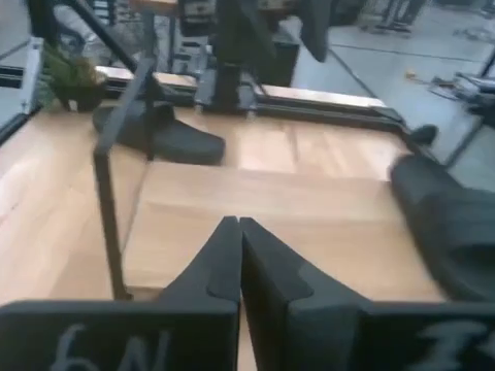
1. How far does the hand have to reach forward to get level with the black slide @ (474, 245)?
7 inches
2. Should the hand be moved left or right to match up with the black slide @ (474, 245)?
right
